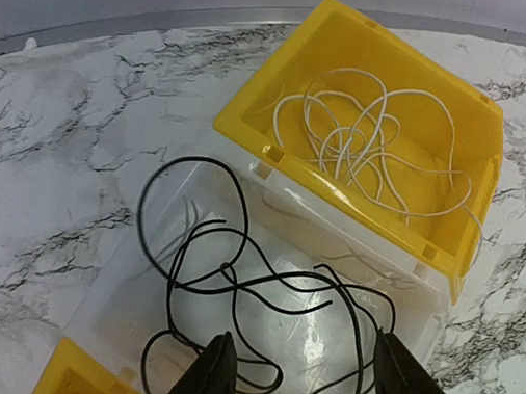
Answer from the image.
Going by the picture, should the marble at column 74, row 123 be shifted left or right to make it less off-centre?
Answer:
right
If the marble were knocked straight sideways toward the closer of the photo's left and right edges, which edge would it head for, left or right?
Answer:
left
